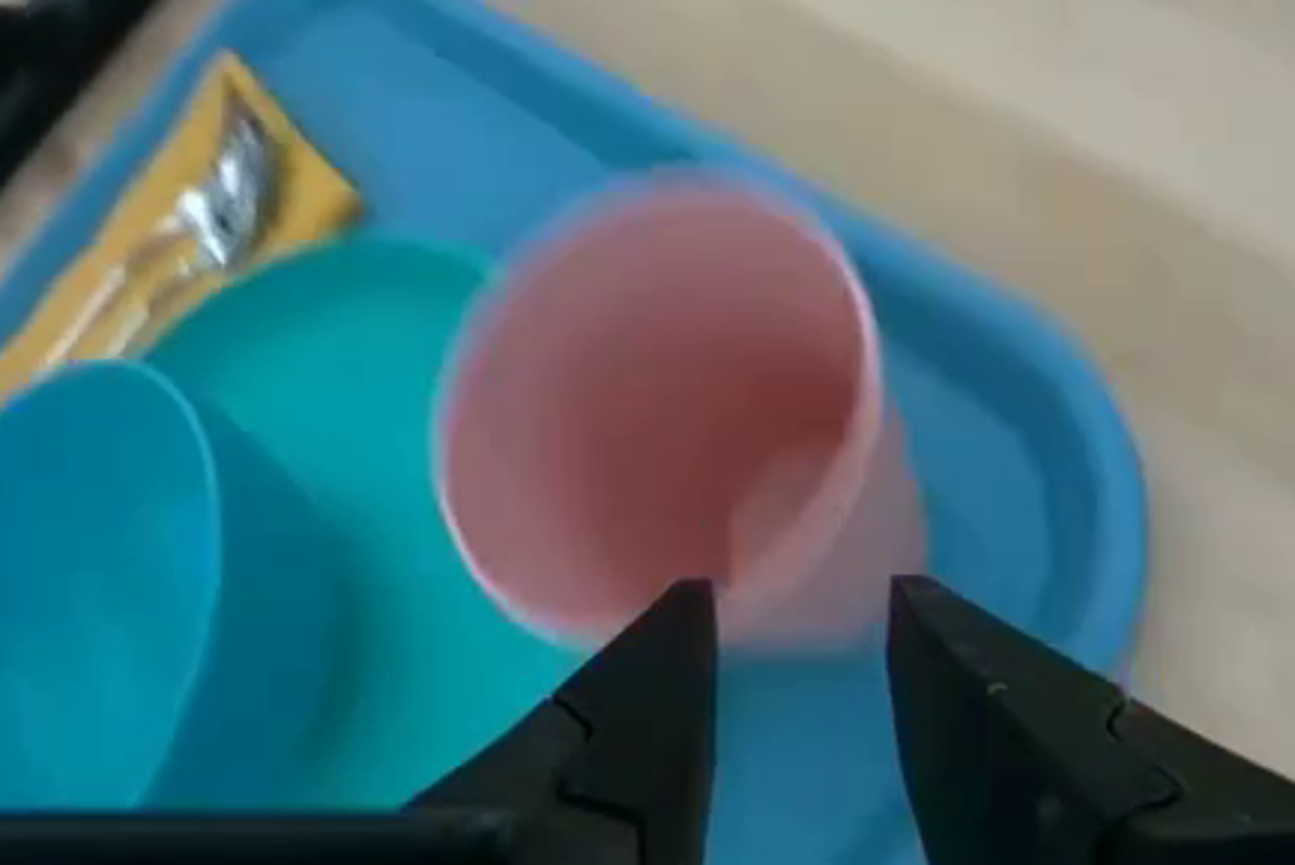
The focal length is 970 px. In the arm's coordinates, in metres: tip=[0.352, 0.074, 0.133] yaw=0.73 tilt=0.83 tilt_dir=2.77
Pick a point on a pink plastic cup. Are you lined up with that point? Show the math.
Pink plastic cup: pixel (674, 417)
Where the gripper would land if lowered vertically: (1013, 716)
Gap right in the image ≈ -0.057 m
Gap up in the image ≈ 0.061 m
Image right, in the arm's axes = (cos(yaw), sin(yaw)) = (cos(0.73), sin(0.73)) = (0.745, 0.667)
Image up, in the arm's axes = (-sin(yaw), cos(yaw)) = (-0.667, 0.745)
Move = gap right · image right + gap up · image up = -0.057 · (0.745, 0.667) + 0.061 · (-0.667, 0.745) = (-0.083, 0.007) m
Target = tip + move = (0.352, 0.074) + (-0.083, 0.007) = (0.269, 0.081) m
Distance to move = √((-0.083)² + 0.007²) = 0.083 m
Lined up (within 0.02 m)? 0.083 ≥ 0.02, so no
